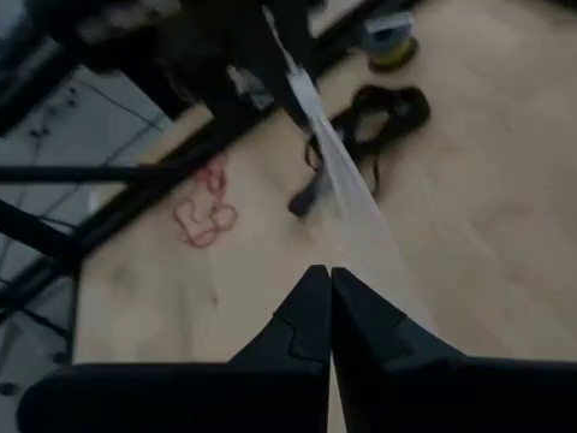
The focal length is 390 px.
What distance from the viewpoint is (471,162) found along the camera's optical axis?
363 millimetres

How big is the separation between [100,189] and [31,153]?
12.436ft

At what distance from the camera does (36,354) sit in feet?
6.121

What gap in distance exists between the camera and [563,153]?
0.323m

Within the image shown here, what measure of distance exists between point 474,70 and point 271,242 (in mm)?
291

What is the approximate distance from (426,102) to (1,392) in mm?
2311

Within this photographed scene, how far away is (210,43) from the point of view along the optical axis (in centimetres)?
19.3

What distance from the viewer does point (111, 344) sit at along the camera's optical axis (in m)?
0.502

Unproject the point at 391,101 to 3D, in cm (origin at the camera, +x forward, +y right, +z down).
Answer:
(44.0, 11.6, -12.9)

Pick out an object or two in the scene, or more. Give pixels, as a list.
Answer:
- bag (350, 206)

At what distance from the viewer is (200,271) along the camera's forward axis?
484mm

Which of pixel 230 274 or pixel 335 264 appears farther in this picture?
pixel 230 274

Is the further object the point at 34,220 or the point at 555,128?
the point at 34,220

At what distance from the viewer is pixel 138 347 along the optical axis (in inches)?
18.56

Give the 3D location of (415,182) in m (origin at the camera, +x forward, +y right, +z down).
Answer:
(0.385, 0.125, -0.034)

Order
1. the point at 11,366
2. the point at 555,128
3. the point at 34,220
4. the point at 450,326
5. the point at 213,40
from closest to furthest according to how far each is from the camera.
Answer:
the point at 213,40
the point at 450,326
the point at 555,128
the point at 34,220
the point at 11,366

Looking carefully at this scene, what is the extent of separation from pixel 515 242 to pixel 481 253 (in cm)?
2.6

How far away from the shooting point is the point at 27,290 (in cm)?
68.1
